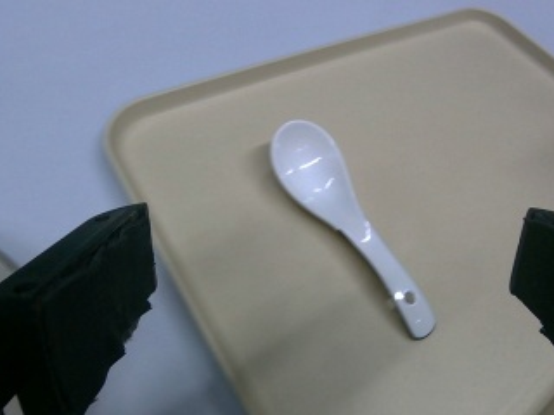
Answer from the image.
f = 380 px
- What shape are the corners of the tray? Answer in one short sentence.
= The tray's corners are rounded.
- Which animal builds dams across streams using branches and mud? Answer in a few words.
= The beaver
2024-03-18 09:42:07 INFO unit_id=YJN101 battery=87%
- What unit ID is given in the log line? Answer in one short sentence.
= The unit ID is YJN101.
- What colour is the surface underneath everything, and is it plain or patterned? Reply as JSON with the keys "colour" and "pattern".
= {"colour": "pale bluish white", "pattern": "plain"}
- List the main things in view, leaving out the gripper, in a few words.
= A white spoon and a beige tray
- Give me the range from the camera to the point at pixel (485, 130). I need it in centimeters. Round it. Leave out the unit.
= 28
